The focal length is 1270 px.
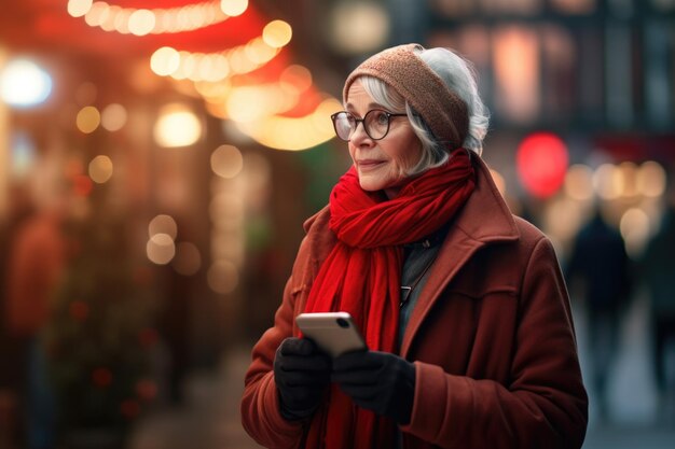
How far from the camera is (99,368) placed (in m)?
8.59

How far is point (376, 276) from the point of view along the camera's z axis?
123 inches

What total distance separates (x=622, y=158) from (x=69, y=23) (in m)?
41.9

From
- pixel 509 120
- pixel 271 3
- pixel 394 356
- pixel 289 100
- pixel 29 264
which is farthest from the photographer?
pixel 509 120

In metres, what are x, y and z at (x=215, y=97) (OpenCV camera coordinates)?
(-1.25, -1.30, 12.96)

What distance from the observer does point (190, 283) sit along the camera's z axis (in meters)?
13.5

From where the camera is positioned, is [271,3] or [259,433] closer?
[259,433]

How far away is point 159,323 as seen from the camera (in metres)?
12.4

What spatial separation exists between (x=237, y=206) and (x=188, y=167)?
375cm

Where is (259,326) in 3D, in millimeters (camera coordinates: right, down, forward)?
(-1159, 1519, 18797)

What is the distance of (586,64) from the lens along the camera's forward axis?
147ft

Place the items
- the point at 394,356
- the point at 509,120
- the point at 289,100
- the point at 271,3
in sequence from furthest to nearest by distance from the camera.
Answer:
the point at 509,120, the point at 289,100, the point at 271,3, the point at 394,356

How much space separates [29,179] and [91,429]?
7.25ft

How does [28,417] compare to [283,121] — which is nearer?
[28,417]

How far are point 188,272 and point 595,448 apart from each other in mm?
5750

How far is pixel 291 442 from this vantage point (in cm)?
323

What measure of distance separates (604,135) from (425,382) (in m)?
43.1

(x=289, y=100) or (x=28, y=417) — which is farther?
(x=289, y=100)

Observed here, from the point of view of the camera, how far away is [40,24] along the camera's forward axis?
914 cm

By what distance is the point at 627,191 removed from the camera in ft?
190

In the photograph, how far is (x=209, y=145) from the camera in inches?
608

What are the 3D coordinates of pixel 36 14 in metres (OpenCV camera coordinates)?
(-2.11, -1.47, 8.89)

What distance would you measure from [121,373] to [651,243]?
5322 mm
